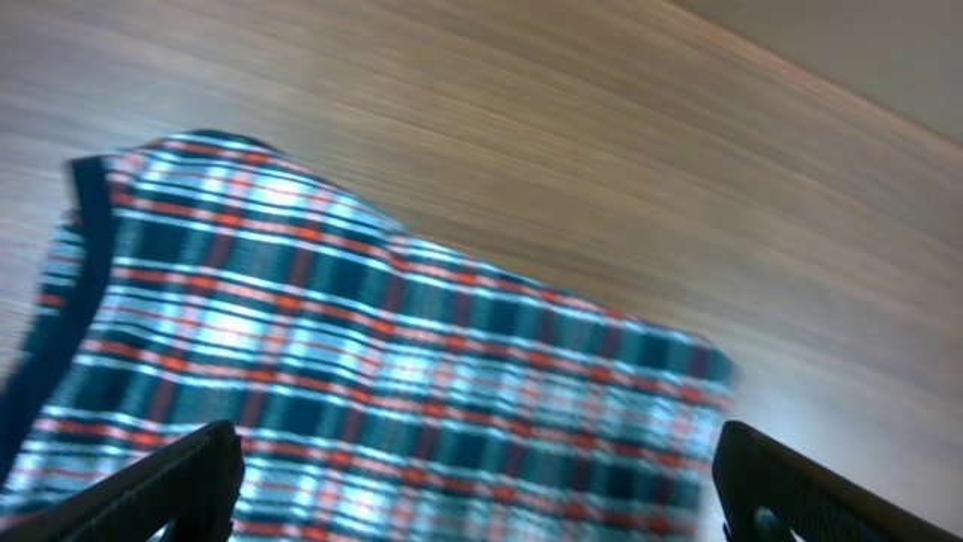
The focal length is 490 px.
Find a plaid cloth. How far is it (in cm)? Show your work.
Location: (459, 407)
Edge pixels: (37, 321), (730, 371)
Size in the image = √((730 − 37)² + (371 − 321)²) = 695 px
Physical size ≈ 35.1 cm
Distance from the camera = focal length × physical size ÷ size in the image = 490 × 35.1 ÷ 695 = 24.7 cm
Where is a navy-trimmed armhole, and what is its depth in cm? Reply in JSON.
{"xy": [35, 378], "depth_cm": 22.0}
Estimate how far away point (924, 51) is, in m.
0.364
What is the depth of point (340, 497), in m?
0.243
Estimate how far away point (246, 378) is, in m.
0.231
